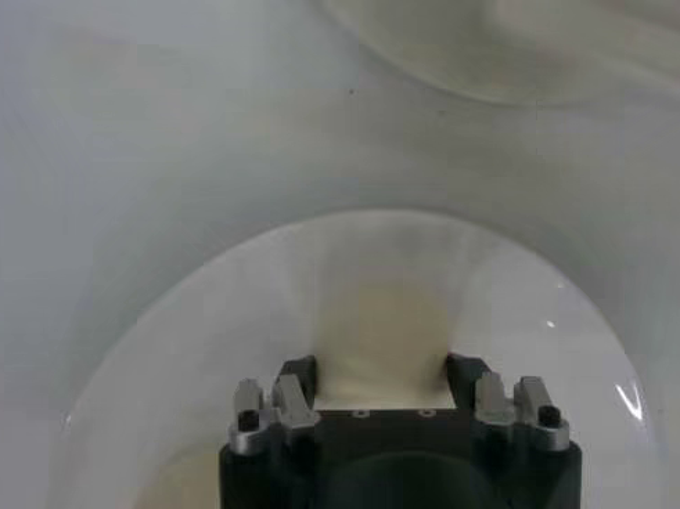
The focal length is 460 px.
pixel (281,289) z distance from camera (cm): 22.2
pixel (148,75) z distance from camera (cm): 22.9
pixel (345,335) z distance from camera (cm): 23.0
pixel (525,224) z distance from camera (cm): 25.7
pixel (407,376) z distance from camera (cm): 24.2
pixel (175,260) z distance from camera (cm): 22.8
